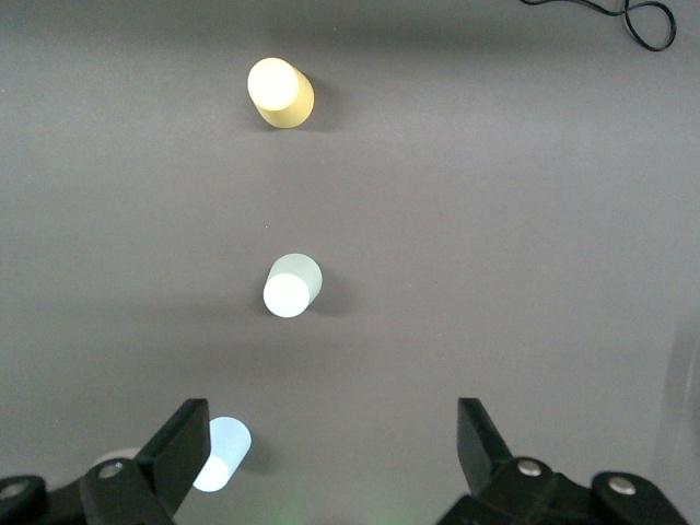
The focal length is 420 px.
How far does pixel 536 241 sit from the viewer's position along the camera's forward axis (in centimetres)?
58.7

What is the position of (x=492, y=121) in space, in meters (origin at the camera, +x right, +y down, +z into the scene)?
(0.184, -0.188, 0.556)

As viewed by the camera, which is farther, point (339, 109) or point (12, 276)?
point (12, 276)

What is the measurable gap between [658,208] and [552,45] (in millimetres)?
265

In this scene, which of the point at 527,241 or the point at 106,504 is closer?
the point at 106,504

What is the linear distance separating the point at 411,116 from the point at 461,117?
0.213 ft

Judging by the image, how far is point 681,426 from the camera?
64.2 centimetres

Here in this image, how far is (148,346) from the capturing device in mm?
624

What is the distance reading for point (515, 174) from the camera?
570 mm

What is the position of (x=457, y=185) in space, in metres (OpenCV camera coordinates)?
(0.142, -0.107, 0.573)

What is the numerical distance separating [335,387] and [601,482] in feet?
1.839

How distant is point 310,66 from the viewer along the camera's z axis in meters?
0.545

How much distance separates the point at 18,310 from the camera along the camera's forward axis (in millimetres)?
615

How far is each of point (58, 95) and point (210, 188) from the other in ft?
0.756

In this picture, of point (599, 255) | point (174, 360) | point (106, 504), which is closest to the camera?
point (106, 504)

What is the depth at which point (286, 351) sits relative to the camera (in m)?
0.624

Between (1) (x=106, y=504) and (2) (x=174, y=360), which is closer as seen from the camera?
(1) (x=106, y=504)

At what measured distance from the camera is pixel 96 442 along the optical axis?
2.155 feet

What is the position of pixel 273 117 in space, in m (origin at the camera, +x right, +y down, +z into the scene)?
(-0.096, -0.178, 0.513)

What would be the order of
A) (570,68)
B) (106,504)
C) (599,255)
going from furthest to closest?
(599,255) > (570,68) > (106,504)

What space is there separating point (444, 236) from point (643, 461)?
481 mm

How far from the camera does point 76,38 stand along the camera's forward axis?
21.30 inches

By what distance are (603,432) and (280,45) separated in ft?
2.394
